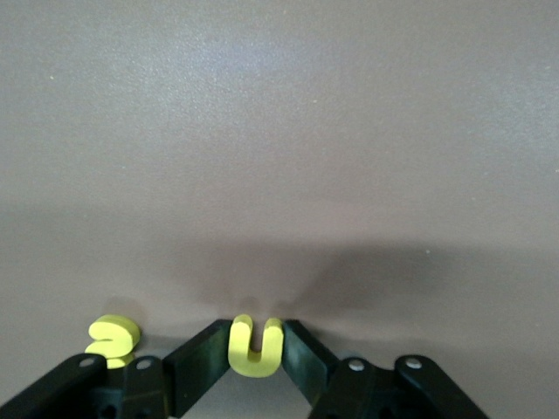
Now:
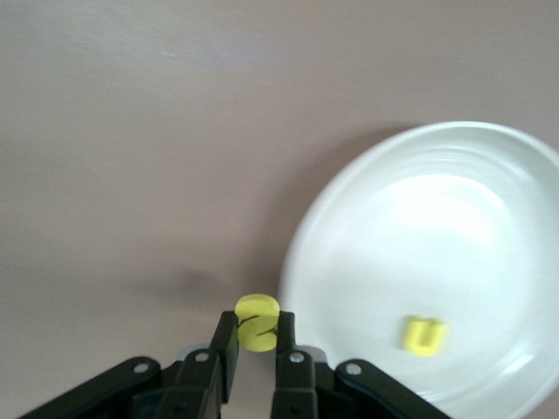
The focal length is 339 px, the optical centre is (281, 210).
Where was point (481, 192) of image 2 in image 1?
out of view
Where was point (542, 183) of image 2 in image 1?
out of view
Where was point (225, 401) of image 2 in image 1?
on the gripper
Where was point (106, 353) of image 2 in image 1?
out of view
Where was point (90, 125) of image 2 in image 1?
[524, 130]
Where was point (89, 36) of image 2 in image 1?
[510, 18]
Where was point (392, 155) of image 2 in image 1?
out of view
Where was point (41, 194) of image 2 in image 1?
[475, 231]
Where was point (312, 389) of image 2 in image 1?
on the gripper
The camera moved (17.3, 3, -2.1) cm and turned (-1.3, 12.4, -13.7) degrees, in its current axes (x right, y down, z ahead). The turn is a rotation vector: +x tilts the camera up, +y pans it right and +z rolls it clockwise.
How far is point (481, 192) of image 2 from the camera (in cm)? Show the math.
In image 1: out of view, so can't triangulate
Estimated depth ~ 20.8 cm
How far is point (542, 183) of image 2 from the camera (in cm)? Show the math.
In image 1: out of view, so can't triangulate
Estimated depth ~ 20.4 cm
